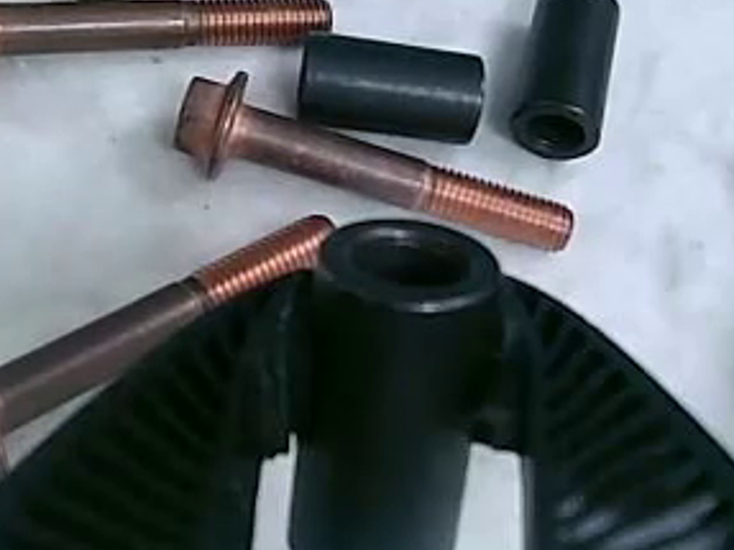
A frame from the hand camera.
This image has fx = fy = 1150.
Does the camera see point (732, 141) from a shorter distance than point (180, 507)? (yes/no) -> No
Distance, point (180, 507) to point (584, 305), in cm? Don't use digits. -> Thirteen centimetres
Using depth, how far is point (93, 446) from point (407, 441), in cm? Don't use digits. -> Four centimetres
